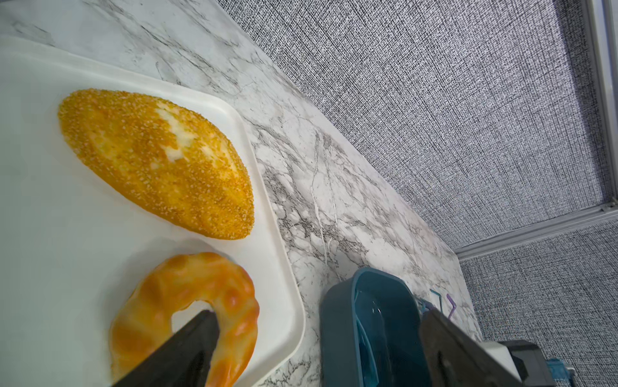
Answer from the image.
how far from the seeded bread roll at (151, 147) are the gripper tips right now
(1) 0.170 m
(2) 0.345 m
(1)
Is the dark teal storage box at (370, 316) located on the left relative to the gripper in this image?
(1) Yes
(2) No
(2)
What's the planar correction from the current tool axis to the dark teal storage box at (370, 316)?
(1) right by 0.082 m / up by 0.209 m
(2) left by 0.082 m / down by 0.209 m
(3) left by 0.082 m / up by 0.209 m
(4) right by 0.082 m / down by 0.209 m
(4)
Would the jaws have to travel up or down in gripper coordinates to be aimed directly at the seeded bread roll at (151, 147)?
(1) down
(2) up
(2)
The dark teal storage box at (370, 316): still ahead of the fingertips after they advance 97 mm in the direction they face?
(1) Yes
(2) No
(1)
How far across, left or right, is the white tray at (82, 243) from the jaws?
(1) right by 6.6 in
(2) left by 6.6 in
(2)
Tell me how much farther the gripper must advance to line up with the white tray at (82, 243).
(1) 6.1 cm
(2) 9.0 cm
(1)
